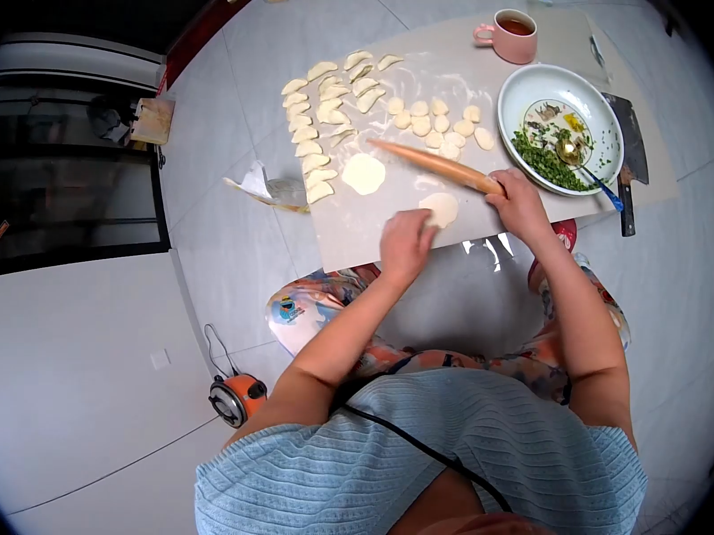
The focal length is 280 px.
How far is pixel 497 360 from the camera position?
1.582ft

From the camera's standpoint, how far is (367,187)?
0.519 metres

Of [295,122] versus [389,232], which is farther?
[295,122]

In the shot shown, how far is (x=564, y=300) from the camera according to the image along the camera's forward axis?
281mm

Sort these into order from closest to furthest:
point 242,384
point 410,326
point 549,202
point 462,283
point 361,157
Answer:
1. point 549,202
2. point 361,157
3. point 462,283
4. point 410,326
5. point 242,384

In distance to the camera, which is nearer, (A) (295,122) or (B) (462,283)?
(A) (295,122)

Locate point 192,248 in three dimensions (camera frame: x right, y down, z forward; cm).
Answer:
(-91.1, -10.9, 133.9)

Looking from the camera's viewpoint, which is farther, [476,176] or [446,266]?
[446,266]

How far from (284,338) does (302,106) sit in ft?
1.645

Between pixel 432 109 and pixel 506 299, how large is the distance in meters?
0.568

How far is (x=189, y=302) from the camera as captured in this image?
1.381m

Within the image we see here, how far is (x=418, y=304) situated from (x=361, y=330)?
1.674ft

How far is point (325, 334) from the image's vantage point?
404 mm

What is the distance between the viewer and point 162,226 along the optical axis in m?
1.388

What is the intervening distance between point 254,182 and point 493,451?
789mm

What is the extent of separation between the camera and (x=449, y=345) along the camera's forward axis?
82.0 cm

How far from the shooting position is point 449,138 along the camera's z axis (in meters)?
0.437

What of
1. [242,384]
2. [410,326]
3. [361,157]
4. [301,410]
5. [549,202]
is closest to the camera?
[301,410]

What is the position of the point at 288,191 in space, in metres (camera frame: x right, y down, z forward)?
(-0.197, -0.224, 0.767)

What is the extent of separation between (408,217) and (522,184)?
18.8cm

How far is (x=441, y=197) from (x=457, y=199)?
0.028 m

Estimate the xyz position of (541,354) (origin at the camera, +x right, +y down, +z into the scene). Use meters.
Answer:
(0.311, 0.142, 0.372)

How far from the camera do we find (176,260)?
1410 mm
